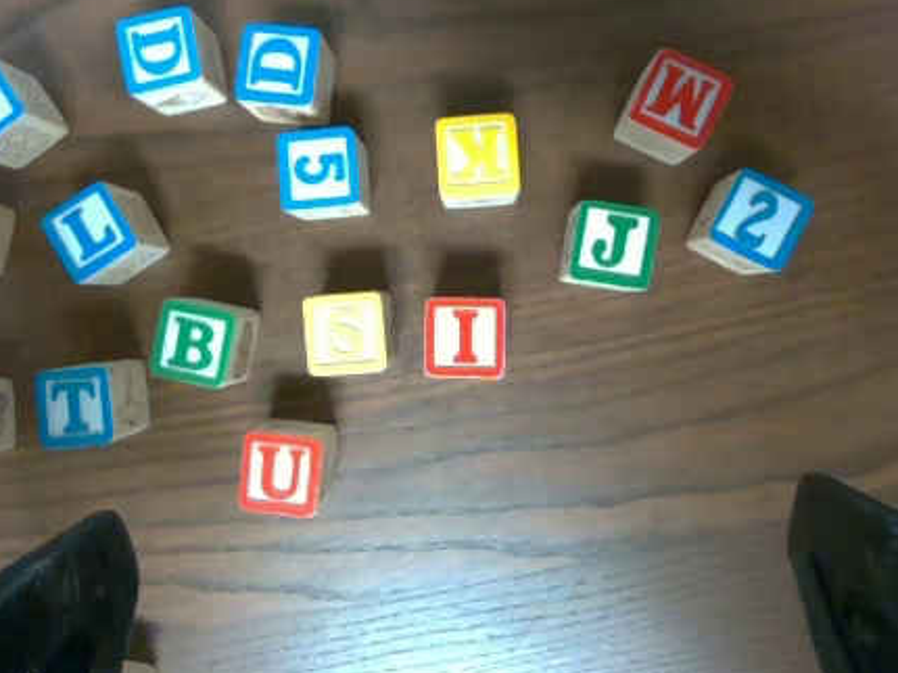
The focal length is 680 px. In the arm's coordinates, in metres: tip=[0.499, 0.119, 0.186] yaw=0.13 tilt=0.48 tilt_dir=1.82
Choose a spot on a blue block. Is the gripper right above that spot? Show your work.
Blue block: at (78, 425)
Spot straight below the gripper: (469, 413)
Offset right in the picture: about -0.152 m
Offset up in the picture: about -0.004 m
Picture right, in the arm's axes = (cos(yaw), sin(yaw)) = (cos(0.13), sin(0.13)) = (0.992, 0.130)
Picture up, in the arm's axes = (-sin(yaw), cos(yaw)) = (-0.130, 0.992)
Move = offset right * picture right + offset up * picture up = -0.152 * (0.992, 0.130) + (-0.004) * (-0.130, 0.992) = (-0.150, -0.024) m
Goal = tip + move = (0.499, 0.119) + (-0.150, -0.024) = (0.349, 0.095) m
Distance to move = sqrt((-0.150)^2 + (-0.024)^2) = 0.152 m
Lined up (within 0.02 m)? 0.152 >= 0.02, so no
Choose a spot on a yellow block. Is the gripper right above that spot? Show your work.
Yellow block: at (347, 318)
Spot straight below the gripper: (469, 413)
Offset right in the picture: about -0.045 m
Offset up in the picture: about 0.038 m
Picture right, in the arm's axes = (cos(yaw), sin(yaw)) = (cos(0.13), sin(0.13)) = (0.992, 0.130)
Picture up, in the arm's axes = (-sin(yaw), cos(yaw)) = (-0.130, 0.992)
Move = offset right * picture right + offset up * picture up = -0.045 * (0.992, 0.130) + 0.038 * (-0.130, 0.992) = (-0.050, 0.032) m
Goal = tip + move = (0.499, 0.119) + (-0.050, 0.032) = (0.449, 0.151) m
Distance to move = sqrt((-0.050)^2 + 0.032^2) = 0.059 m
Lined up (within 0.02 m)? 0.059 >= 0.02, so no
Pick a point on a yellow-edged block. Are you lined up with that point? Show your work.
Yellow-edged block: at (477, 138)
Spot straight below the gripper: (469, 413)
Offset right in the picture: about 0.004 m
Offset up in the picture: about 0.105 m
Picture right, in the arm's axes = (cos(yaw), sin(yaw)) = (cos(0.13), sin(0.13)) = (0.992, 0.130)
Picture up, in the arm's axes = (-sin(yaw), cos(yaw)) = (-0.130, 0.992)
Move = offset right * picture right + offset up * picture up = 0.004 * (0.992, 0.130) + 0.105 * (-0.130, 0.992) = (-0.010, 0.105) m
Goal = tip + move = (0.499, 0.119) + (-0.010, 0.105) = (0.489, 0.224) m
Distance to move = sqrt((-0.010)^2 + 0.105^2) = 0.105 m
Lined up (within 0.02 m)? 0.105 >= 0.02, so no
